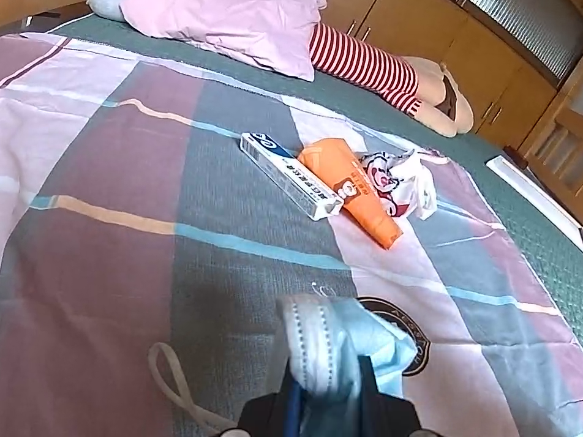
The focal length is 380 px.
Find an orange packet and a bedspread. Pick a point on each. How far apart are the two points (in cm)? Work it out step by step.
Orange packet: at (329, 159), depth ≈ 39.9 cm
Bedspread: at (60, 206), depth ≈ 23.0 cm
Offset across the image ≈ 21.8 cm
Depth offset = 39.9 − 23.0 = 16.9 cm
Straight-line distance = √(offset across the image² + depth offset²) = √(21.8² + 16.9²) = 27.6 cm
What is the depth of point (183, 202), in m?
0.302
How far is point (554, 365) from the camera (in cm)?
40.7
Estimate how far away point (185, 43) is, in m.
0.682
